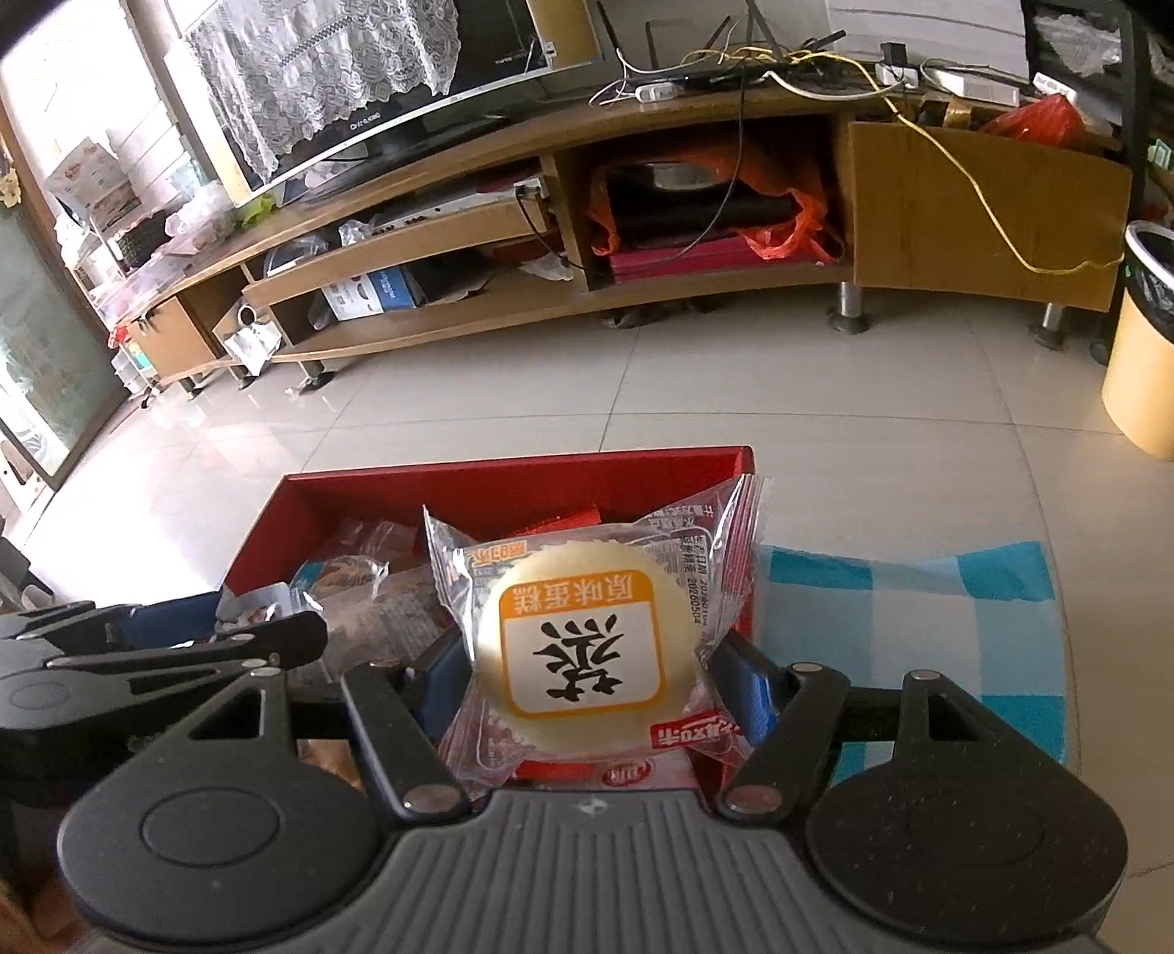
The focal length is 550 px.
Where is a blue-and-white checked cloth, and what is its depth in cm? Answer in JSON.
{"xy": [976, 617], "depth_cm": 21.8}
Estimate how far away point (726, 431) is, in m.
0.713
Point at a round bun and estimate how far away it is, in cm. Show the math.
Location: (588, 637)
Endpoints: (476, 649), (695, 649)
Size in the image = 695 - 476 = 219 px
Real size: about 4.6 cm
Distance from the camera = focal length * real size / size in the image = 550 * 4.6 / 219 = 11.6 cm
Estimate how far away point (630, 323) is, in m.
0.916
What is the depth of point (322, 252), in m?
0.841
